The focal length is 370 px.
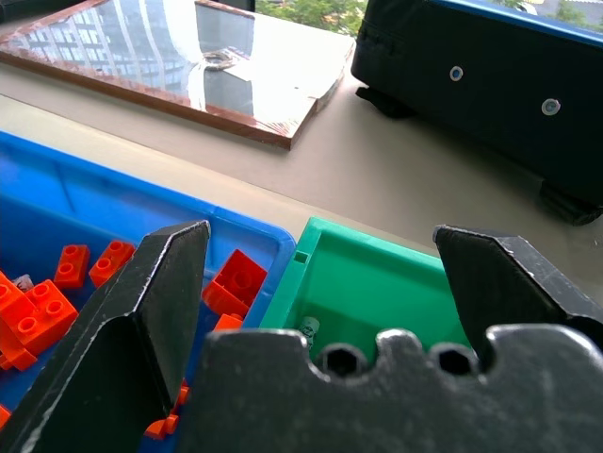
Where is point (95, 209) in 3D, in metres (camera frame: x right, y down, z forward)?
(-0.140, -0.012, 0.256)

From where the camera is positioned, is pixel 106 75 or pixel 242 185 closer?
pixel 242 185

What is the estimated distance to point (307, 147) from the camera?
0.40 metres

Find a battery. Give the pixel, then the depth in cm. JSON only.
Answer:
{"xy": [310, 327], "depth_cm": 22.5}

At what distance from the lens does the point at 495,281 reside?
0.07 metres

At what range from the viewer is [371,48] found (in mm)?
431

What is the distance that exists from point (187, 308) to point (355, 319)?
169mm

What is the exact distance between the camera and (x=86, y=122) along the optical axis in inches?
15.07

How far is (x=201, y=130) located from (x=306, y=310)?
0.25m

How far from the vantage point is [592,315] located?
5.7 centimetres

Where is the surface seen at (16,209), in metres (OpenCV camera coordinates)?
(-0.213, -0.013, 0.279)

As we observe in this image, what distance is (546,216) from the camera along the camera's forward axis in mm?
367

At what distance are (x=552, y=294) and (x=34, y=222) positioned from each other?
0.32 meters

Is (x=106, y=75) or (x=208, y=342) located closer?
(x=208, y=342)

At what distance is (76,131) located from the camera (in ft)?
1.22

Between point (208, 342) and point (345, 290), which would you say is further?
point (345, 290)

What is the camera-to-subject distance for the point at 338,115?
0.45 metres

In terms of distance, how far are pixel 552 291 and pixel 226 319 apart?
0.15m
